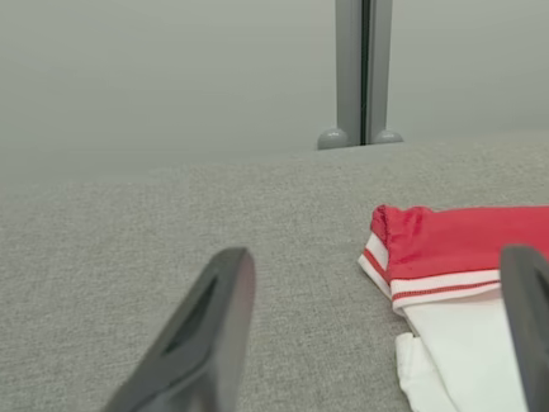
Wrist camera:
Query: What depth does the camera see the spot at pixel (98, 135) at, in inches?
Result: 29.7
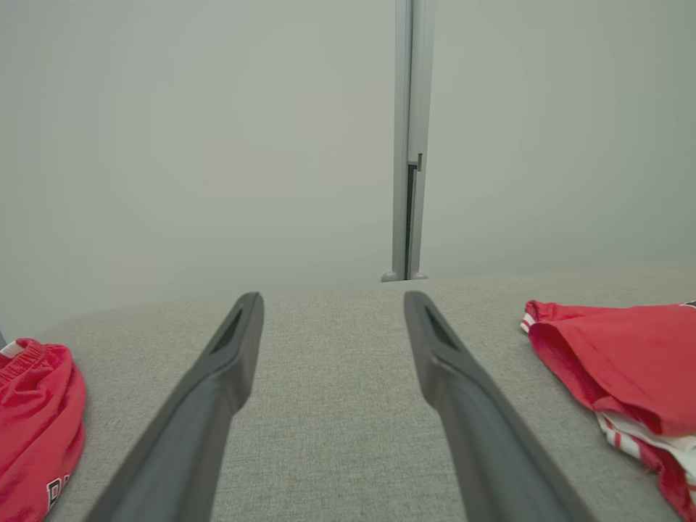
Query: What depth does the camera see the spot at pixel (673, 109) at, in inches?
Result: 28.8
